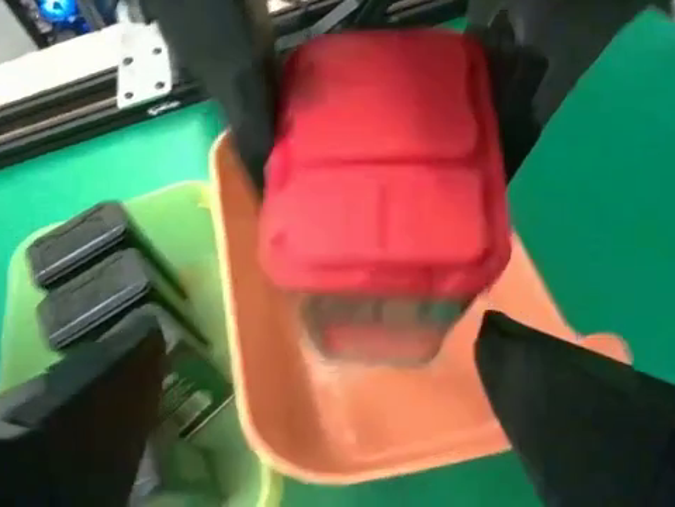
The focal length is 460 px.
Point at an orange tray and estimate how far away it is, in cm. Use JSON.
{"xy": [348, 423], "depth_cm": 24.2}
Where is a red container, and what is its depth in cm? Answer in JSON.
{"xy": [384, 244], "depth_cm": 8.5}
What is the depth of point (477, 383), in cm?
23.8
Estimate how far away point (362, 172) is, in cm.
9.3
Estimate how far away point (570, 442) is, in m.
0.076
